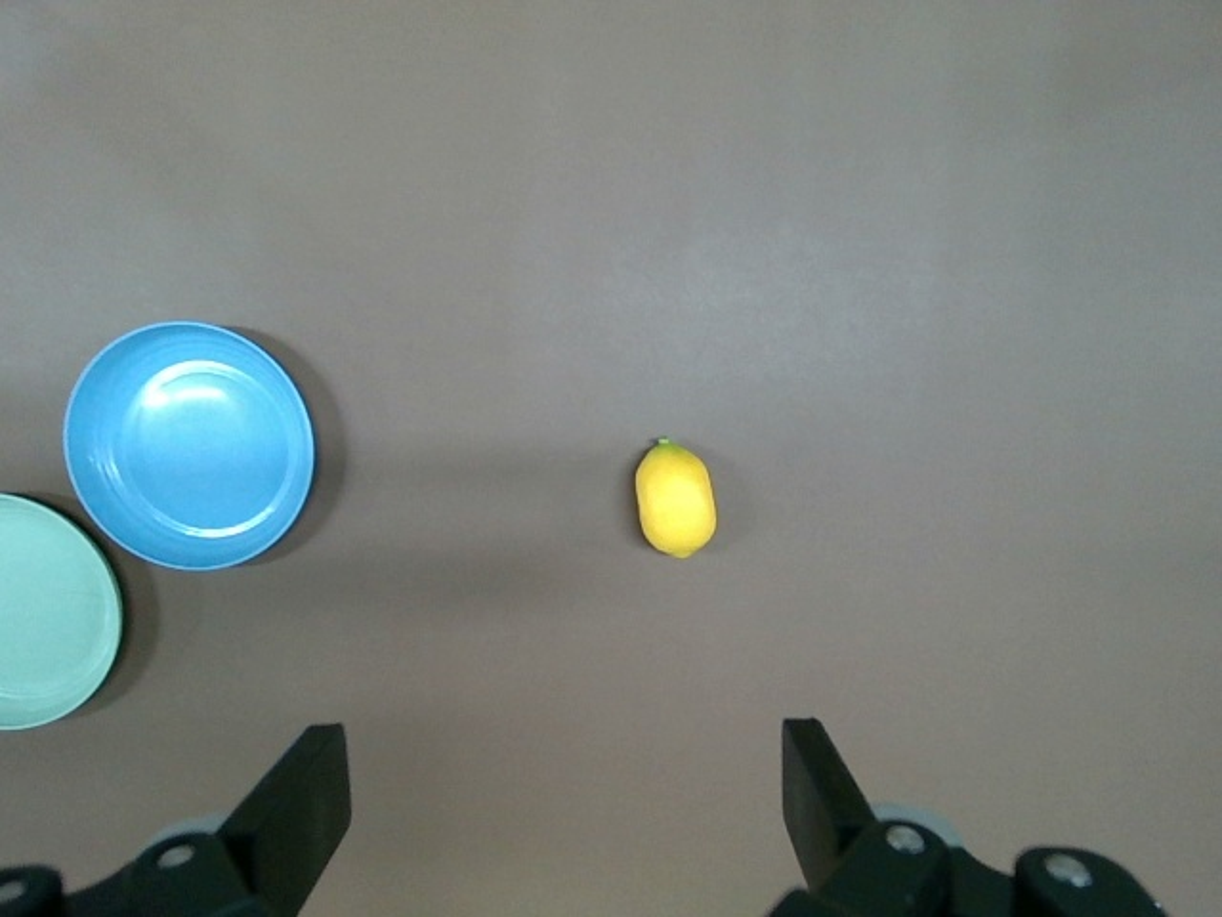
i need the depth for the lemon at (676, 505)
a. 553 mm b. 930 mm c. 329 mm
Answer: a
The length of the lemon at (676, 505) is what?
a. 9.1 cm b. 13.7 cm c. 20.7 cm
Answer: a
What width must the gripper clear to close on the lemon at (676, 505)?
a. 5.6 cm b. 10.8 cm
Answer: a
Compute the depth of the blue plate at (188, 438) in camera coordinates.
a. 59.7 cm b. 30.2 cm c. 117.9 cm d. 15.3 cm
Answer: a
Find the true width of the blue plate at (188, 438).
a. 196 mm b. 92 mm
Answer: a
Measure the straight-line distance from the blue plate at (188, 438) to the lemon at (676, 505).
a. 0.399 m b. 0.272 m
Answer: a
